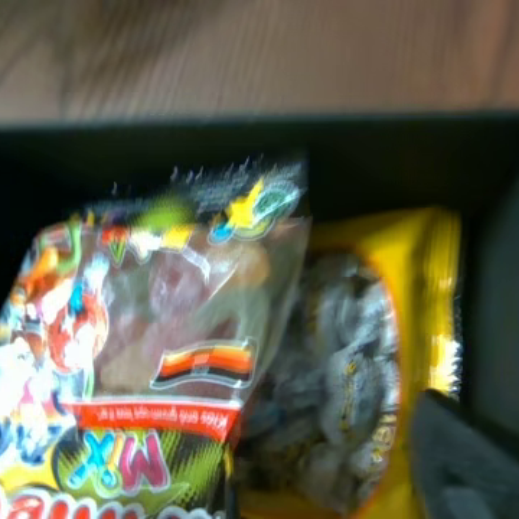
[request] You're trying to reach the yellow candy bag @ (333, 447). Move left or right?
[1] right
[2] left
[reply] 1
[request] What's the approach-axis offset to the yellow candy bag @ (333, 447) from the fingertips?
[reply] 1.2in
[request] The yellow candy bag @ (333, 447) - up or down from the tool axis in the wrist image?
[1] down
[2] up
[reply] 1
[request] In image terms, is the Haribo bag @ (147, 307) left of the end effector?
[1] No
[2] Yes
[reply] 2
[request] What's the along-axis gap between the gripper tips and the Haribo bag @ (147, 307)?
[1] 0.4in
[2] 4.2in
[3] 1.9in
[4] 0.9in
[reply] 3
